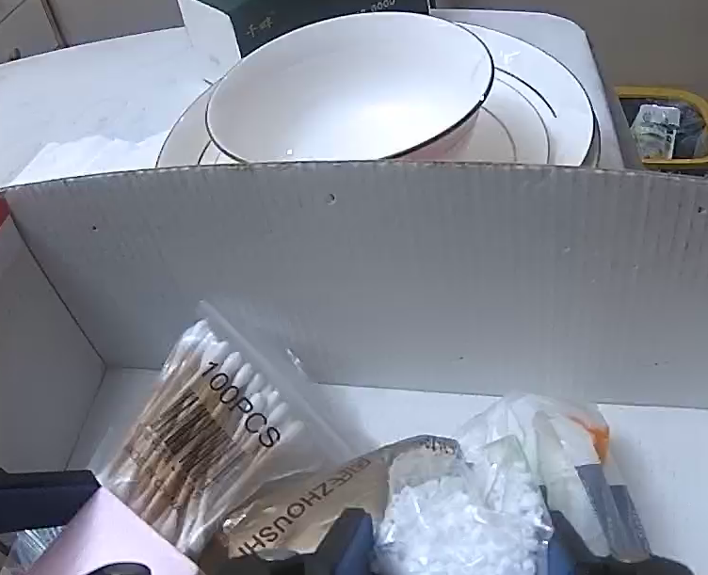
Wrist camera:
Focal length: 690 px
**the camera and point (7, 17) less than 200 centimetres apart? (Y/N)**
Y.

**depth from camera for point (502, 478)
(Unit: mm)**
134 millimetres.

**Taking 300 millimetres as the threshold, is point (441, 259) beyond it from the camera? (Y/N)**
N.

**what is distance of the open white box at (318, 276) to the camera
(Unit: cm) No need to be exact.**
23 centimetres.

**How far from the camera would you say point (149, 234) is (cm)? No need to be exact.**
23 centimetres.

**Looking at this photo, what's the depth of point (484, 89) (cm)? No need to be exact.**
25 centimetres.

